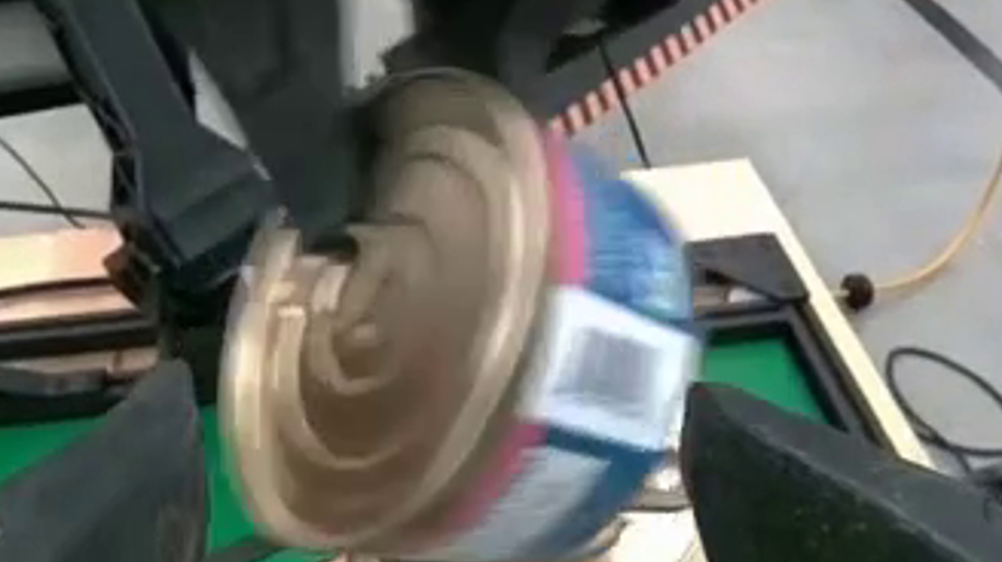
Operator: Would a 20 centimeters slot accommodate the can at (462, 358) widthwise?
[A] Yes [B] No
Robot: A
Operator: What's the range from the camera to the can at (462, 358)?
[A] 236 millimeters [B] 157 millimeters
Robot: B
